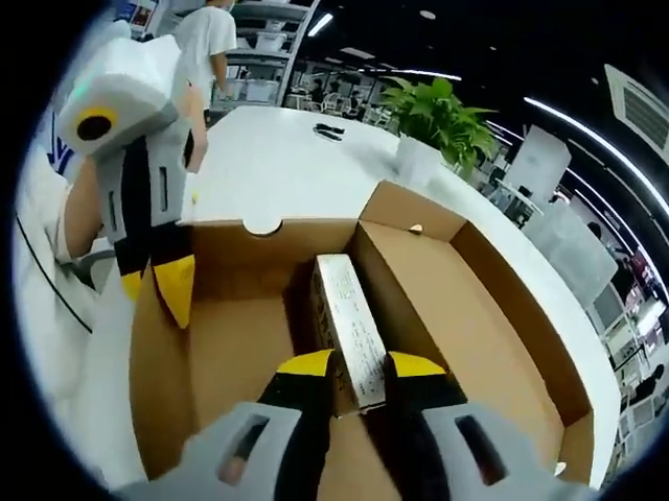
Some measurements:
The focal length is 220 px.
Judging by eye, the white tabletop at <273, 167> is 42.9 centimetres from the camera.
Judging by eye, the potted green plant at <434, 109> is 47.0 centimetres from the camera.
Judging by eye, pixel <376, 201> is 17.8 centimetres from the camera.
Judging by eye, pixel <541, 291> is 42.4 centimetres from the camera.
